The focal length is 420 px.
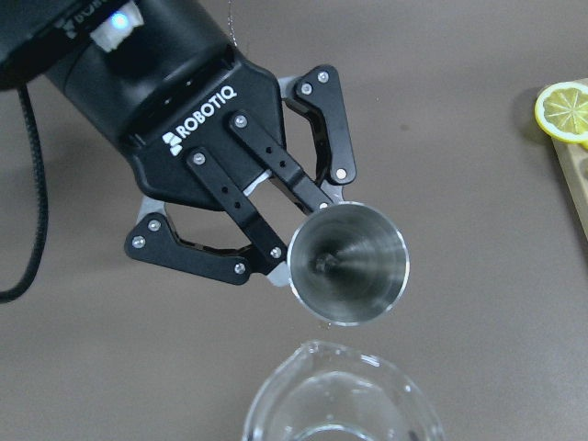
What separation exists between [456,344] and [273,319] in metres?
0.152

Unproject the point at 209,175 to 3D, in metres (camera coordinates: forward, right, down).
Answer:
(0.191, -0.039, -0.020)

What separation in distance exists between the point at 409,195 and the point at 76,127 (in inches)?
12.37

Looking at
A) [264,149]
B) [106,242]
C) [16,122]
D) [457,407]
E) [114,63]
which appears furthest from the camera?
[16,122]

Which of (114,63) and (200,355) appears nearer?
(114,63)

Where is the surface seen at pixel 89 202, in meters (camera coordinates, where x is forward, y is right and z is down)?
(0.381, -0.184, -0.015)

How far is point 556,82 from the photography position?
402 millimetres

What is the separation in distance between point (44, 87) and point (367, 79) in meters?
0.310

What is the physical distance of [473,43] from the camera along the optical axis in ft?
1.356

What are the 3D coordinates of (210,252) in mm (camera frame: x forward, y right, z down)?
(198, -39, 15)

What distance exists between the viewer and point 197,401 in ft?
1.122

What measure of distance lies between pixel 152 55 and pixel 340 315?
0.412 ft

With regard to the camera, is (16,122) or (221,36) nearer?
(221,36)

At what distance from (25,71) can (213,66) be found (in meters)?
0.082

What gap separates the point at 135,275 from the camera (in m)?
0.366

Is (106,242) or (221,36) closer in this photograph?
(221,36)

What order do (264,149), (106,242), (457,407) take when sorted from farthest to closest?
(106,242) > (457,407) > (264,149)

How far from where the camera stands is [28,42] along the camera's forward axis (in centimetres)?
10.8

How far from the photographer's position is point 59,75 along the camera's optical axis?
0.175 m

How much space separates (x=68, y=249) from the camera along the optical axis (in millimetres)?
371

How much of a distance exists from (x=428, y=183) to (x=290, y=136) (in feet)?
0.434

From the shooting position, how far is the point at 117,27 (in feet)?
0.518

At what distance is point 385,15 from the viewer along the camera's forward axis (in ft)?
1.386
